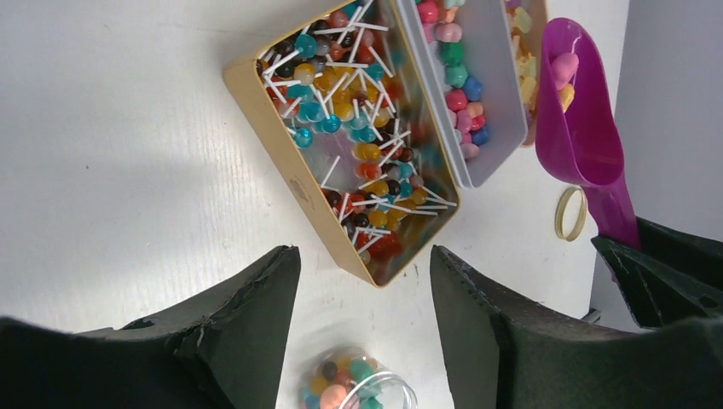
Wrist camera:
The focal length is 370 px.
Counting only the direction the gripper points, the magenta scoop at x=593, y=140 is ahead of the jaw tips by 0.13 meters.
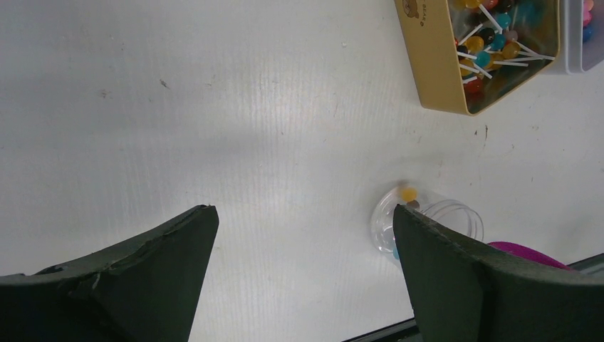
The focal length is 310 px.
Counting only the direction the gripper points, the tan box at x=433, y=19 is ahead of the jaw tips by 0.15 meters.
